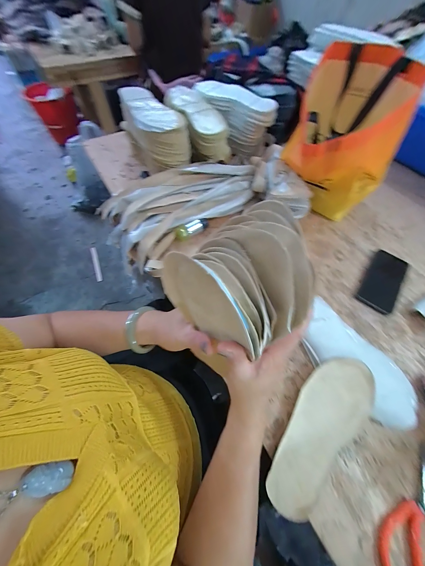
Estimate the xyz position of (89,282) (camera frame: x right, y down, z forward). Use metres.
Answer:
(-0.725, -0.005, 1.236)

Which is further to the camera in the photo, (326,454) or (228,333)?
(326,454)

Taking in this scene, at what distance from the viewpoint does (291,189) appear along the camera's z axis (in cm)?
50.5

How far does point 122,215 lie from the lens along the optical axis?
1.702ft

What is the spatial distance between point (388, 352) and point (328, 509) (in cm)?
28.0

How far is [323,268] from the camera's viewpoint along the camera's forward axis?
49.7 centimetres

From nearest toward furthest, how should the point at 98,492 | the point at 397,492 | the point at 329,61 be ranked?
the point at 98,492
the point at 397,492
the point at 329,61

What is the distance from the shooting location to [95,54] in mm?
1145

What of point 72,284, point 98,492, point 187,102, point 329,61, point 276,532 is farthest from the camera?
point 72,284

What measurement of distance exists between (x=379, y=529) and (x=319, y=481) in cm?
8.9

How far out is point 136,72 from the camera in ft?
3.618

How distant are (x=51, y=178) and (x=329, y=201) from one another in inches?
80.56

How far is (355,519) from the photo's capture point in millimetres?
296

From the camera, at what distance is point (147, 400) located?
0.323m

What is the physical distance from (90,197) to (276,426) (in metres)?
1.628

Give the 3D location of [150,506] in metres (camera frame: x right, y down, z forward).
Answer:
(-0.055, 0.197, 0.187)

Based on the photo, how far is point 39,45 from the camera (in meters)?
1.186

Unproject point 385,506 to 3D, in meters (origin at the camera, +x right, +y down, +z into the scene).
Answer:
(0.248, 0.320, 0.306)

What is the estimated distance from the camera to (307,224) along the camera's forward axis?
55.6 centimetres

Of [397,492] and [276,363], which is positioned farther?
[397,492]

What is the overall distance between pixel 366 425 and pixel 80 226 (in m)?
1.716

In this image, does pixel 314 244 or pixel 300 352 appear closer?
pixel 300 352

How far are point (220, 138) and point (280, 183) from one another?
0.612 ft
